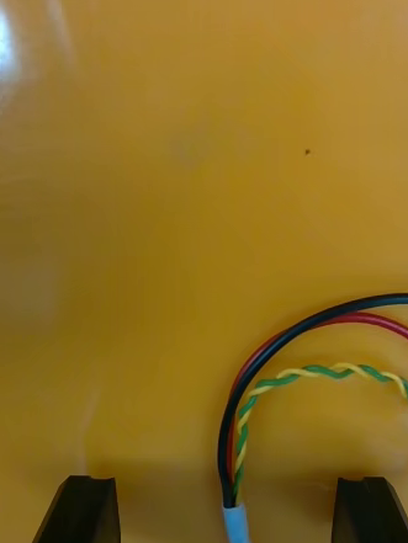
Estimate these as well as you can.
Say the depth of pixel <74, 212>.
The camera is separated from pixel <74, 212> by 0.088 metres.
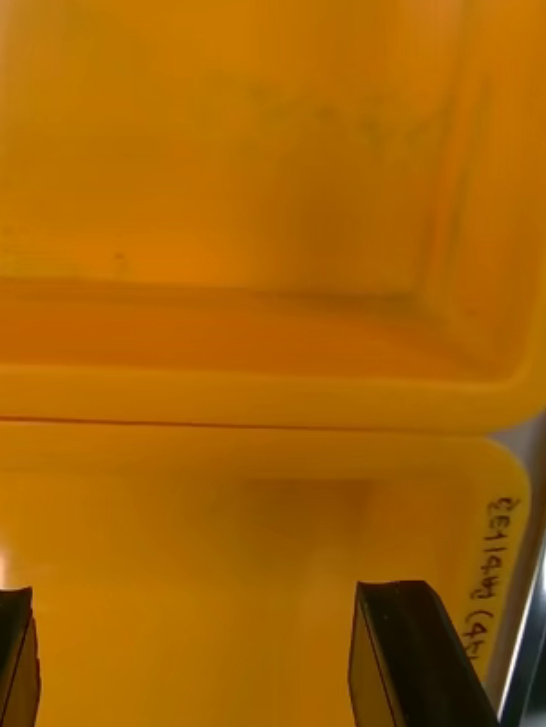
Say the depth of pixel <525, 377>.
The camera is separated from pixel <525, 377> by 0.209 metres.
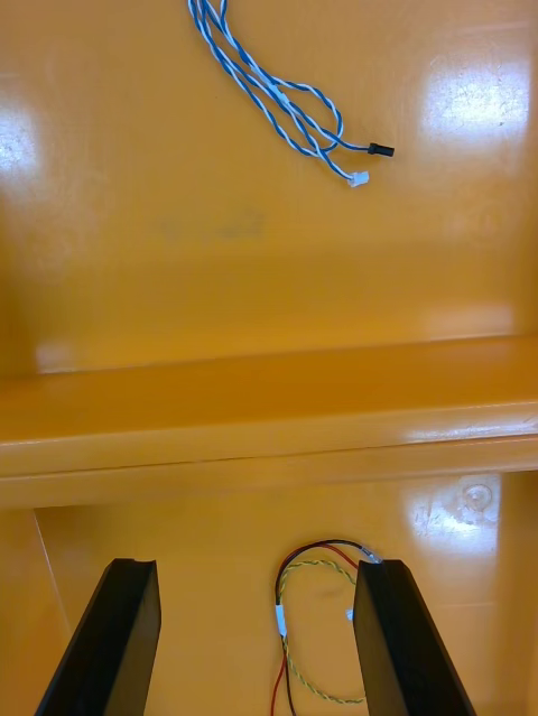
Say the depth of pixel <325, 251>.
The camera is separated from pixel <325, 251> by 0.207 metres.
